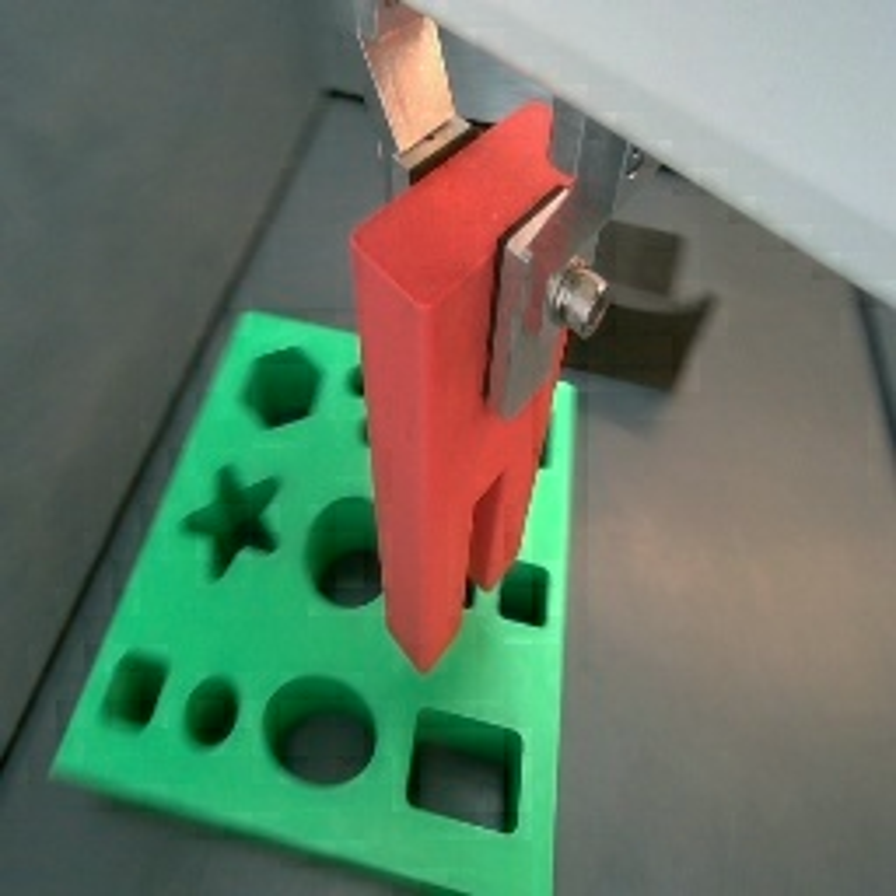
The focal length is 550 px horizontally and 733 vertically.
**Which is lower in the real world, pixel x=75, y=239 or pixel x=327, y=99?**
pixel x=327, y=99

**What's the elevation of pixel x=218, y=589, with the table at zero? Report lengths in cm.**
~4.9 centimeters

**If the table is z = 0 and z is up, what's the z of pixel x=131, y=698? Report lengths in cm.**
~3.0 centimeters

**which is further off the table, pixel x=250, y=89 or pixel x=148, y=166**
pixel x=148, y=166

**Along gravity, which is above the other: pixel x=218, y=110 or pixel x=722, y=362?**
pixel x=218, y=110

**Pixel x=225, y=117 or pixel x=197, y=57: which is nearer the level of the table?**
pixel x=225, y=117

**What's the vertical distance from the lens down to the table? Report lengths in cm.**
~32.1 centimeters

